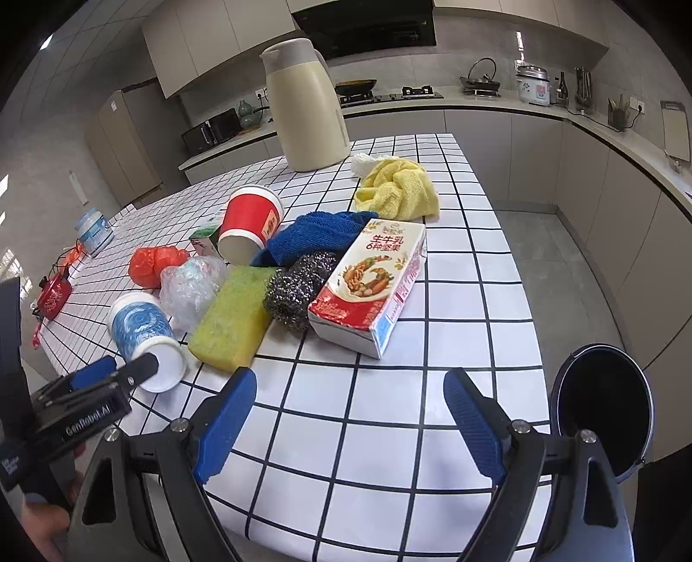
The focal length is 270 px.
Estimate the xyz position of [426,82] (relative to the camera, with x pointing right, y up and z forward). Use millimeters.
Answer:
(587, 1601, 1427)

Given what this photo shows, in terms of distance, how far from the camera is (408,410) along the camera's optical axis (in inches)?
5.57

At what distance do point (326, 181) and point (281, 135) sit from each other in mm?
141

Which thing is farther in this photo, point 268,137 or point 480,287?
point 268,137

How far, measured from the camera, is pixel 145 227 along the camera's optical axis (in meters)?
0.557

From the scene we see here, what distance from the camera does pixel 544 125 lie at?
1.006 m

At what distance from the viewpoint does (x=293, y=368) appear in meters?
0.179

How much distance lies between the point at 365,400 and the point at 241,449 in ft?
0.295

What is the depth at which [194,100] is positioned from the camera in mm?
1665

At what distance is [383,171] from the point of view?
25.5 cm

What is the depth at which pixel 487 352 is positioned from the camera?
152mm

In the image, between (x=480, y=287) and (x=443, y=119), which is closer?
(x=480, y=287)

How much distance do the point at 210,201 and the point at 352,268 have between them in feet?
1.533

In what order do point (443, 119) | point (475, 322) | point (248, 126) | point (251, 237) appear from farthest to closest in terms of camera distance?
point (248, 126)
point (443, 119)
point (251, 237)
point (475, 322)

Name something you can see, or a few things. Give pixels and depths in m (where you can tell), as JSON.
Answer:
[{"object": "red milk carton", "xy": [372, 285], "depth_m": 0.170}, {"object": "black bin", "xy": [605, 411]}, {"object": "cream jug", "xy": [307, 108], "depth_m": 0.354}, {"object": "yellow-green sponge", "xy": [234, 316], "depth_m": 0.196}]

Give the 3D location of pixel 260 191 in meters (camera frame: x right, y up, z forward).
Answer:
(-0.100, 0.121, 0.274)

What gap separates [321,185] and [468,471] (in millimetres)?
396

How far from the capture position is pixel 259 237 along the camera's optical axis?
25.2 centimetres
